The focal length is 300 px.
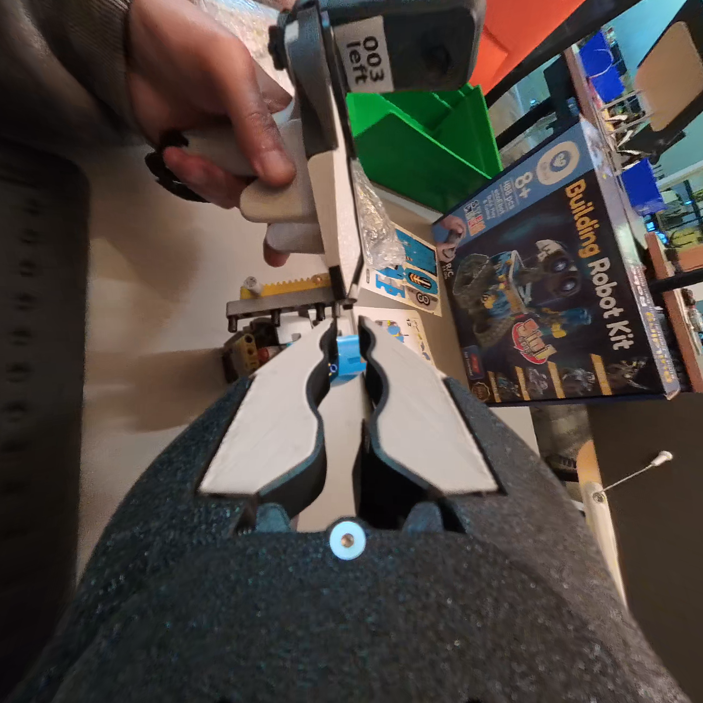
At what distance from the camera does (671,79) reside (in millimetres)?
1286

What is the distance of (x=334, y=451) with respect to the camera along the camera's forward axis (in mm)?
308

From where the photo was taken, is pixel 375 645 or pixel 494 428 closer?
pixel 375 645

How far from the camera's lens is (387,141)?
1.198 ft

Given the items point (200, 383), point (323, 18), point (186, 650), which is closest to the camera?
point (186, 650)

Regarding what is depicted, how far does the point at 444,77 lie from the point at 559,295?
0.29 metres

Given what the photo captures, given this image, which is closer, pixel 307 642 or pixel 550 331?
pixel 307 642

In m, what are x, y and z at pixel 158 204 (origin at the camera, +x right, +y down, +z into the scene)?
(-0.165, -0.125, 0.253)

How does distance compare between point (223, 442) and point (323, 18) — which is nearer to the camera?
point (223, 442)

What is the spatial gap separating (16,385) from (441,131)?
0.71m

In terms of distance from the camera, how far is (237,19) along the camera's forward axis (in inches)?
11.72

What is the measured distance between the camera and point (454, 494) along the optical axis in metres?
0.06

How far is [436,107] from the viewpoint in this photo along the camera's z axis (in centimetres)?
54.5

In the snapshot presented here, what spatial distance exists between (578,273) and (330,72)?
34.6 centimetres

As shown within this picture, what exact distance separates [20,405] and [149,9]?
0.21 m

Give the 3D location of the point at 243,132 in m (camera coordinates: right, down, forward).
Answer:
(-0.053, -0.107, 0.145)

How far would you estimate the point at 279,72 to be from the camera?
12.95 inches

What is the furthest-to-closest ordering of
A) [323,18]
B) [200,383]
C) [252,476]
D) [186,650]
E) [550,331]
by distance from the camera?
[550,331]
[200,383]
[323,18]
[252,476]
[186,650]

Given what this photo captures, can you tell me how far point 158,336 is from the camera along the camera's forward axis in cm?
23.3

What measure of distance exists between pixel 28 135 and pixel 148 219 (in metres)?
0.07

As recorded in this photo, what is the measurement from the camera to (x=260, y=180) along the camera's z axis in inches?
6.02

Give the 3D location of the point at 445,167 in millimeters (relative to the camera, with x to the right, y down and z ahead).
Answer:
(135, -263, 425)

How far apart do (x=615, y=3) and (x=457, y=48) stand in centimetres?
113.1
